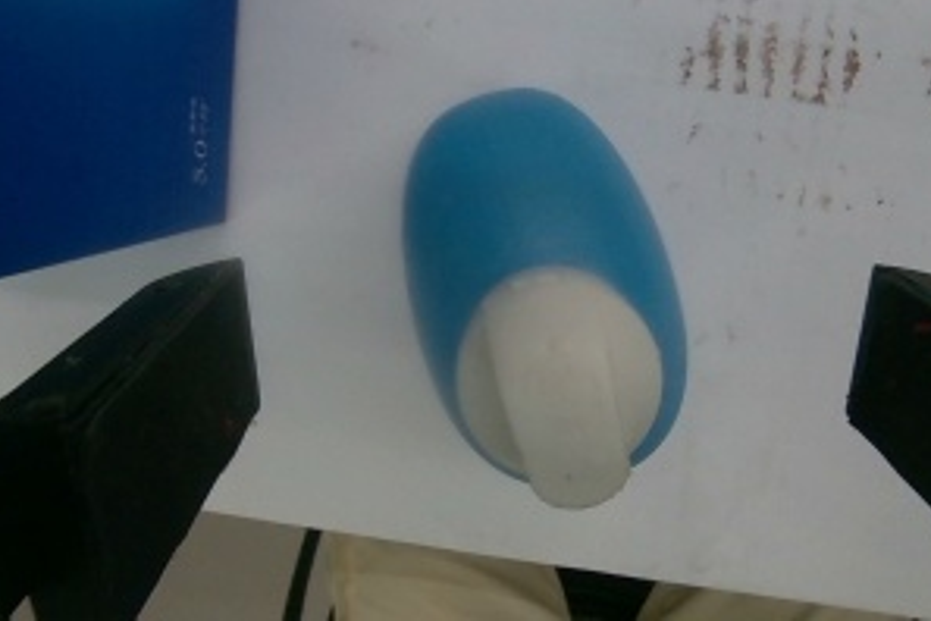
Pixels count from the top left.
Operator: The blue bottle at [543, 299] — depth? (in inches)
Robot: 4.2 in
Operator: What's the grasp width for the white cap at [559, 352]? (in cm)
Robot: 3.1 cm
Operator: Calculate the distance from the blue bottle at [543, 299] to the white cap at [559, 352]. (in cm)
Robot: 1.0 cm
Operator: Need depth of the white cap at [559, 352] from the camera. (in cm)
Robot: 9.9 cm
